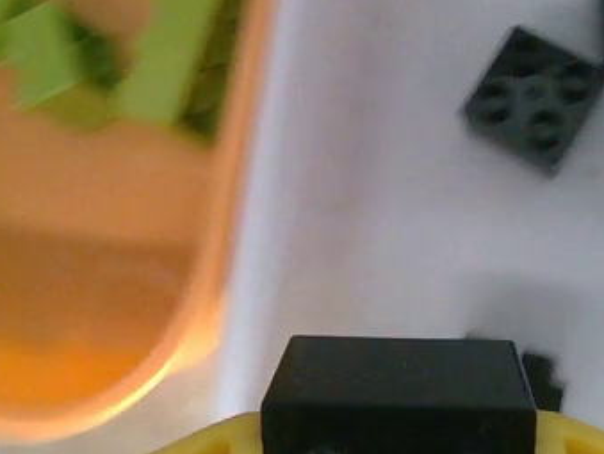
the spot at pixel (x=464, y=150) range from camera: 21 cm
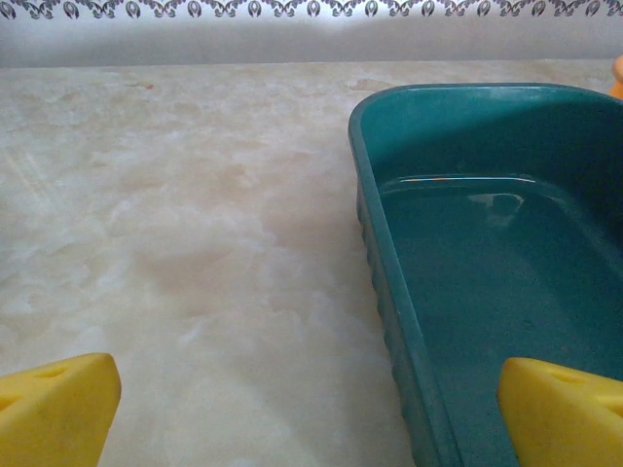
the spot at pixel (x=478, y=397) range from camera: 16 cm
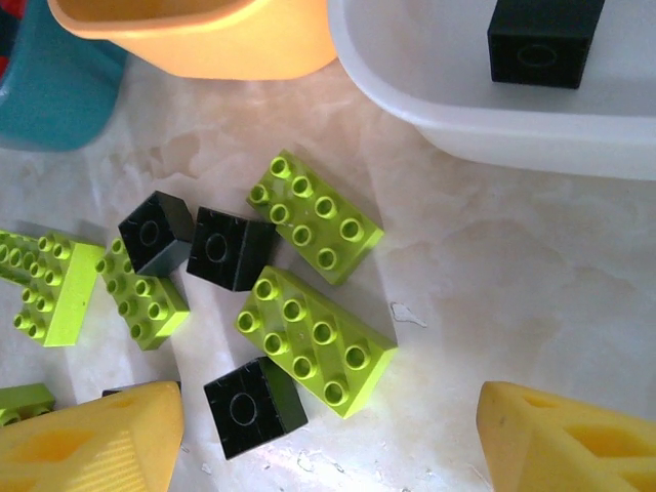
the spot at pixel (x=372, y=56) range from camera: 13 cm
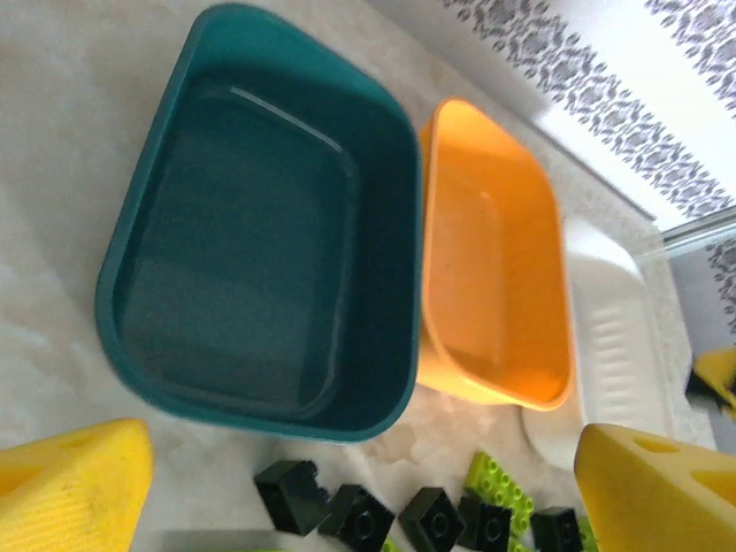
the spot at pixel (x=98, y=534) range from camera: 8 cm
